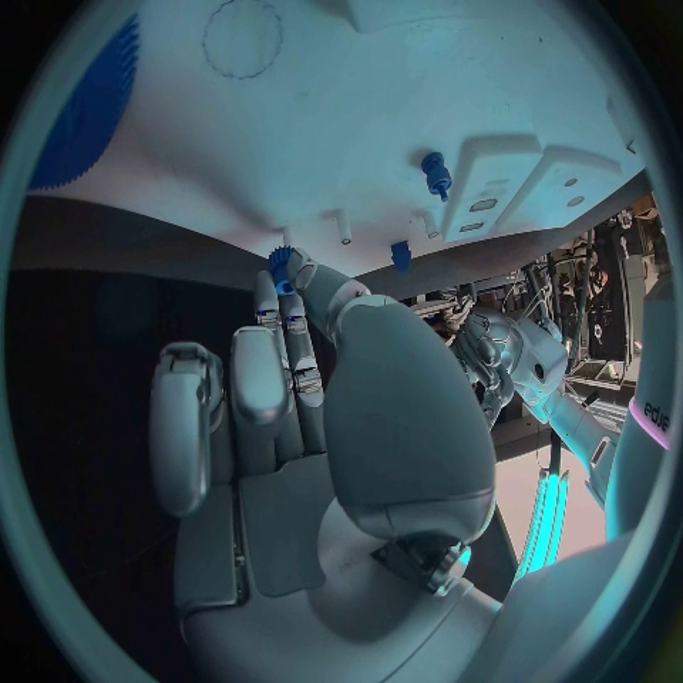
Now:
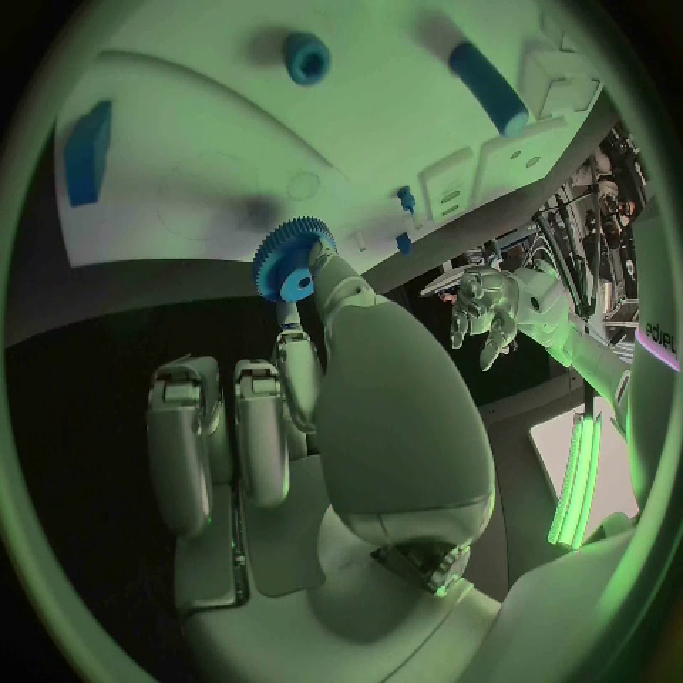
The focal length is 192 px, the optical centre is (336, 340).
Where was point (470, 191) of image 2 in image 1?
[504, 209]
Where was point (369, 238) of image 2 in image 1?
[357, 231]
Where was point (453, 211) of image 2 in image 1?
[473, 230]
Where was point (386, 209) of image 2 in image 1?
[396, 187]
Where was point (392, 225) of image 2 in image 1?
[393, 221]
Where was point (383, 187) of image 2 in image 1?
[409, 133]
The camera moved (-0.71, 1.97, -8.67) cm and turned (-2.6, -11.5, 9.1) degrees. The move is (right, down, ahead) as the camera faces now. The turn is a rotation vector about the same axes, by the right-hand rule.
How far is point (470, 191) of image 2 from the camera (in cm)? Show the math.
In image 1: (504, 209)
Lens distortion: too large to triangulate
Estimated depth ≈ 16.8 cm
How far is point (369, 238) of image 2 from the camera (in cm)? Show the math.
In image 1: (357, 231)
Lens distortion: too large to triangulate
Estimated depth ≈ 22.9 cm
